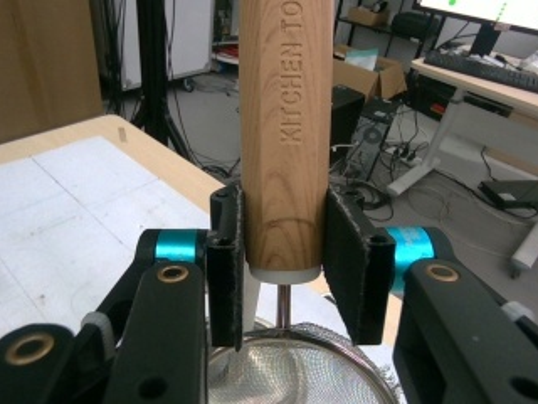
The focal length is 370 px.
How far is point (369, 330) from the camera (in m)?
0.080
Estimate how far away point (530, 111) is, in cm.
116.2
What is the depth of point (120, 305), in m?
0.071
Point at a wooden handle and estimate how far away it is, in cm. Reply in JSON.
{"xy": [286, 26], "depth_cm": 9.1}
